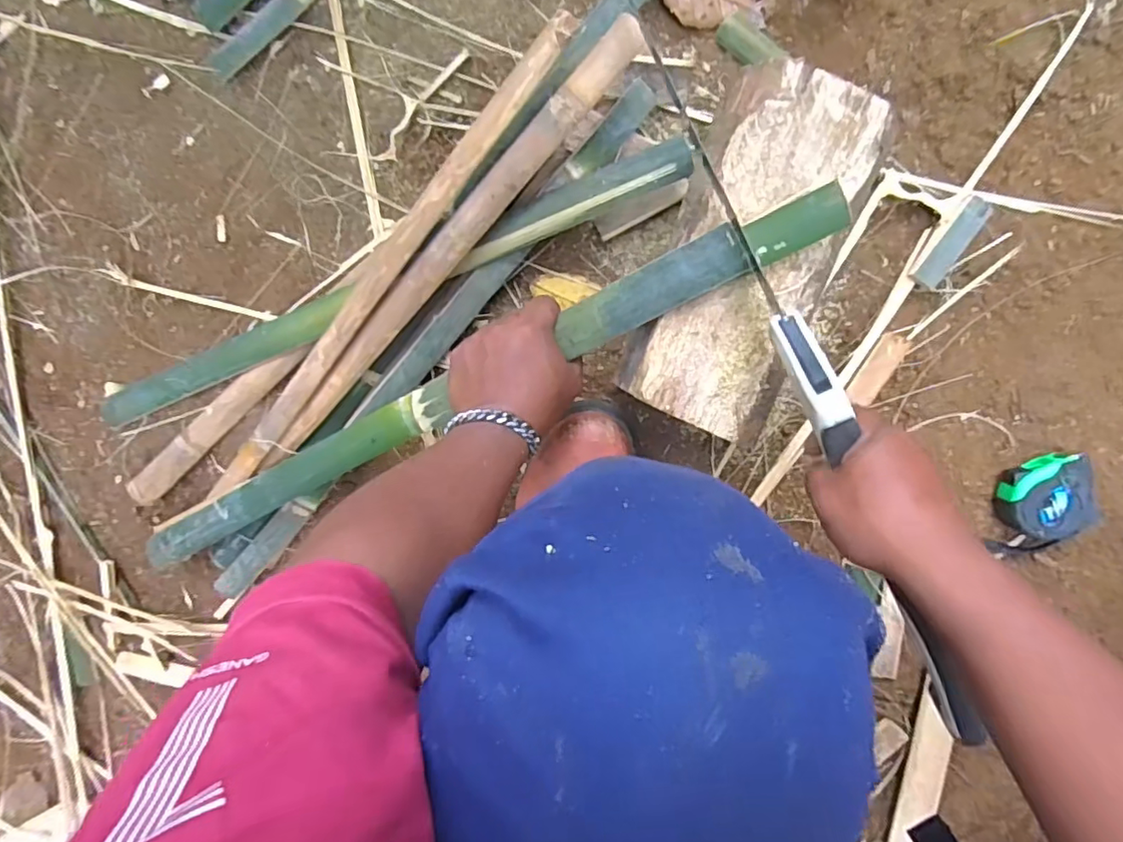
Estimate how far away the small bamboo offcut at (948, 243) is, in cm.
51.5
